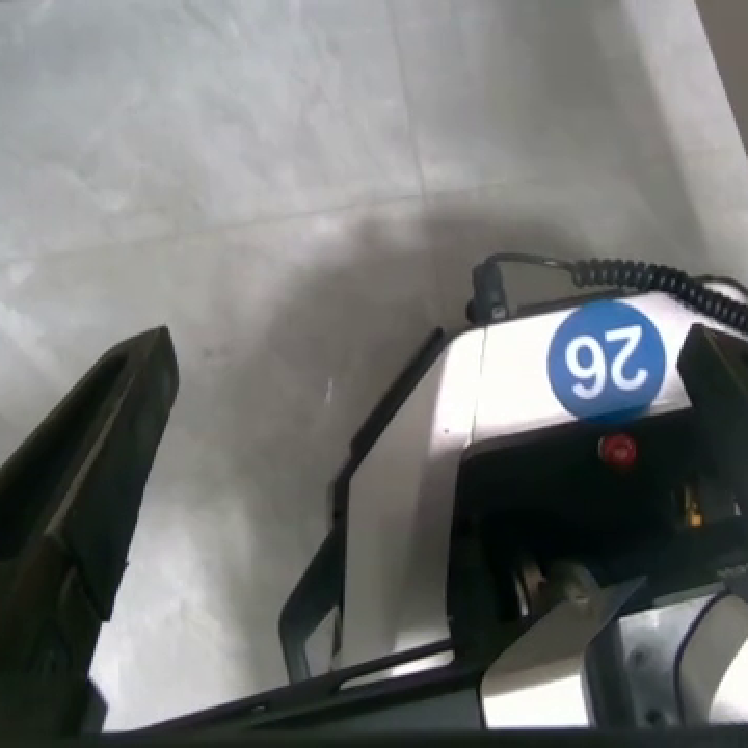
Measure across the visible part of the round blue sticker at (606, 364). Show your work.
Real size ≈ 9.1 cm
Endpoints: (606, 302), (606, 418)
Size in the image = 418 - 302 = 116 px
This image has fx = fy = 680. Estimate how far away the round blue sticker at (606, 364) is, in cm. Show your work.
Depth = focal length · real size / size in the image = 680 · 9.1 / 116 = 53.3 cm
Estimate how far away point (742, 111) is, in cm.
65.4
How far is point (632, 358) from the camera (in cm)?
53.1
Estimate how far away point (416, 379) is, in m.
0.54
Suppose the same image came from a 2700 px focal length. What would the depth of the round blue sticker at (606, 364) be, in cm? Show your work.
Depth = focal length · real size / size in the image = 2700 · 9.1 / 116 = 211.8 cm
